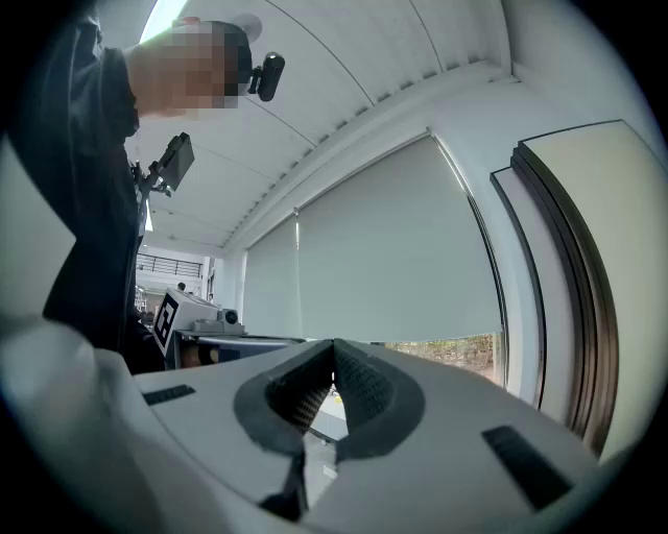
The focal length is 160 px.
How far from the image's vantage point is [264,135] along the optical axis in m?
1.232

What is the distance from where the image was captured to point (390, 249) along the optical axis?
120.3 centimetres

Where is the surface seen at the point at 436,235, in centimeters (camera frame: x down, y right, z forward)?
(-21.3, 72.2, 99.4)

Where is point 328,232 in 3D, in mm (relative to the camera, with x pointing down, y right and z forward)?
(-352, -68, 1646)

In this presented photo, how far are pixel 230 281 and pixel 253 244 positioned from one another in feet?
3.675

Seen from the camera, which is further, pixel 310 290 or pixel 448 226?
pixel 310 290

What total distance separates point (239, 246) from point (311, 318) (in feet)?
8.132

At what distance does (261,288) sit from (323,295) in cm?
135.8

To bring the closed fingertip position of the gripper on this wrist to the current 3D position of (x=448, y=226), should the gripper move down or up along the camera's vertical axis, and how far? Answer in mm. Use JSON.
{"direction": "up", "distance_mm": 321}

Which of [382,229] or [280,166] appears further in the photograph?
[280,166]

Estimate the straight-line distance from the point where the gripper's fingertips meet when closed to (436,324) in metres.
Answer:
1.136

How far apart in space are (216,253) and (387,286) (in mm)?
3977

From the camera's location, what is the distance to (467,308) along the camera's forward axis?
0.820 metres

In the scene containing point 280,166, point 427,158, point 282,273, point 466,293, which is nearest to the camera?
point 466,293

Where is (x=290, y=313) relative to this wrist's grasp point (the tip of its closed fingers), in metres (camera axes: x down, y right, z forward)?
(0.548, -0.540, 1.773)

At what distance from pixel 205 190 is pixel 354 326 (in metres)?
2.599

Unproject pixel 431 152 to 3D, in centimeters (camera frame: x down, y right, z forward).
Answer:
(-93.8, 80.7, 102.7)

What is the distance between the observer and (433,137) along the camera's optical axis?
3.288ft

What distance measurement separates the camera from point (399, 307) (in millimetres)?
1108

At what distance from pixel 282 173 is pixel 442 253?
1.954 metres

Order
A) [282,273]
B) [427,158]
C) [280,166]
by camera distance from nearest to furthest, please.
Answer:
[427,158] < [280,166] < [282,273]

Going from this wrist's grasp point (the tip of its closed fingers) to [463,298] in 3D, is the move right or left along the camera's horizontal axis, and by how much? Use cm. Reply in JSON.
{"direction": "right", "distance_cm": 84.1}

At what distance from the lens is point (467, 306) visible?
32.38 inches

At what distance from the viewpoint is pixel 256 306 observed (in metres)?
2.479

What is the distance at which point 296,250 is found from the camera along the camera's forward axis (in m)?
1.949

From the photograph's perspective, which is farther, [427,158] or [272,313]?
[272,313]

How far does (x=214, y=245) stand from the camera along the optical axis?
130.13 inches
